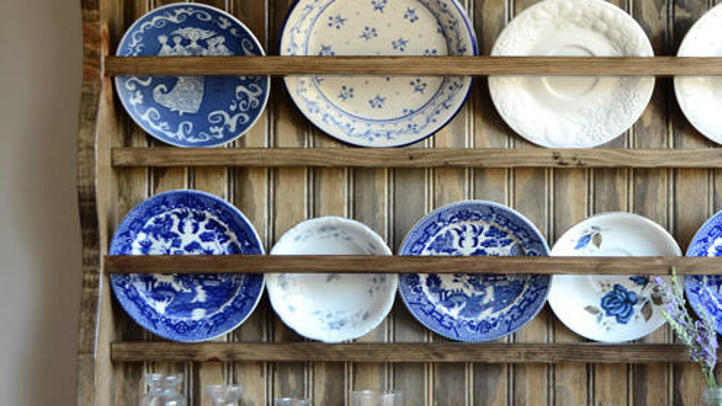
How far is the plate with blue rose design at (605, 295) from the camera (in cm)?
155.3
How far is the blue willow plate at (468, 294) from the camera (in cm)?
155.7
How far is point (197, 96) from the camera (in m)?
1.562
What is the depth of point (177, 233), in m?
1.558
